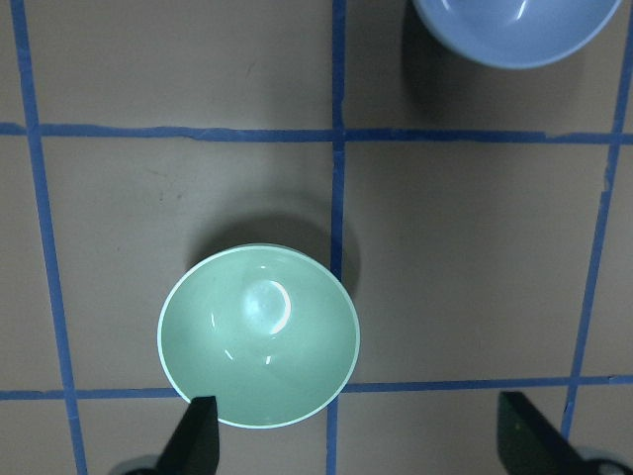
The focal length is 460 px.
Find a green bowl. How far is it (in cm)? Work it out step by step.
Position in the image: (258, 337)
Opposite edges: (176, 284), (342, 387)
Span in pixels = sqrt((342 - 176)^2 + (387 - 284)^2) = 195 px
Actual span ≈ 14.6 cm
Distance from the camera = focal length * actual span / span in pixels = 460 * 14.6 / 195 = 34.4 cm
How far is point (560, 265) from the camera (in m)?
0.408
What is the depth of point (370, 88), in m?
0.347
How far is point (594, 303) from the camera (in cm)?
42.3
